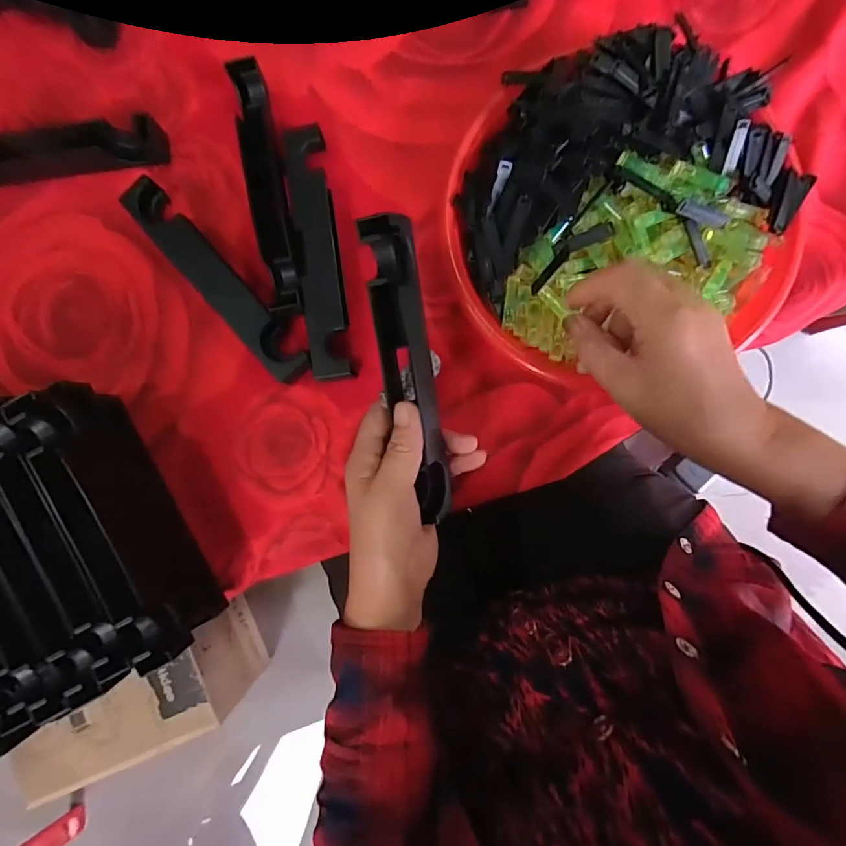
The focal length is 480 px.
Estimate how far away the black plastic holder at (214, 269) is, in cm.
38.1
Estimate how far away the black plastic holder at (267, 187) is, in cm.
37.2
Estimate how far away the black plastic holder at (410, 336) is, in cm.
30.6
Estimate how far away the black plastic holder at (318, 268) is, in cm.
36.9
